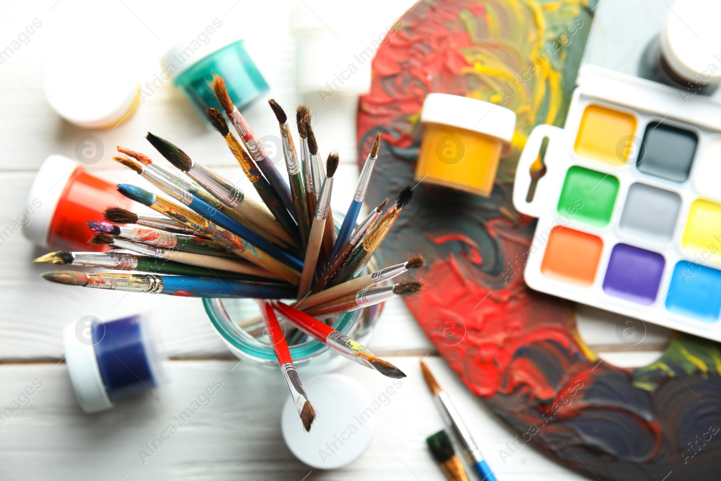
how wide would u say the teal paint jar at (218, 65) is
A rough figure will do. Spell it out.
four centimetres
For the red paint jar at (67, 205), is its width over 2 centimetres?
yep
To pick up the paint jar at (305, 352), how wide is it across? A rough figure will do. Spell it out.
seven centimetres
